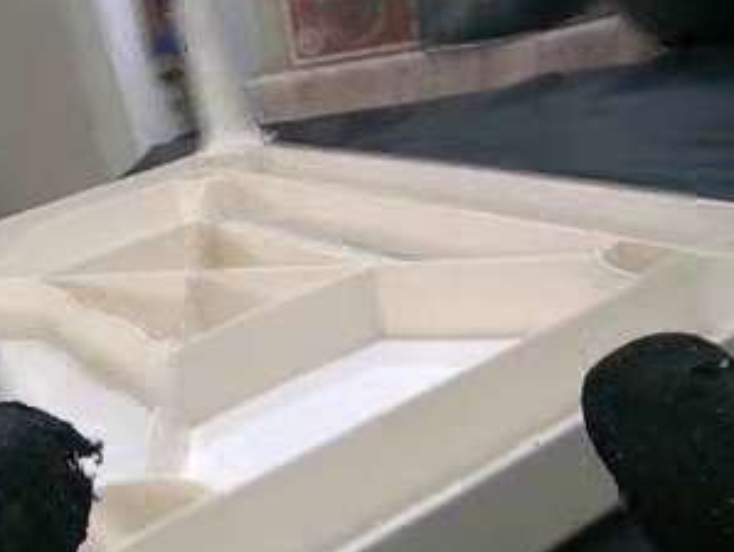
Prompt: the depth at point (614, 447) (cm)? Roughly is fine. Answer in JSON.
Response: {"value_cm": 10}

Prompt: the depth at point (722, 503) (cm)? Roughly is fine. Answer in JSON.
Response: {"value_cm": 8}

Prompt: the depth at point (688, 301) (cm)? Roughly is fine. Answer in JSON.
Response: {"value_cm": 37}

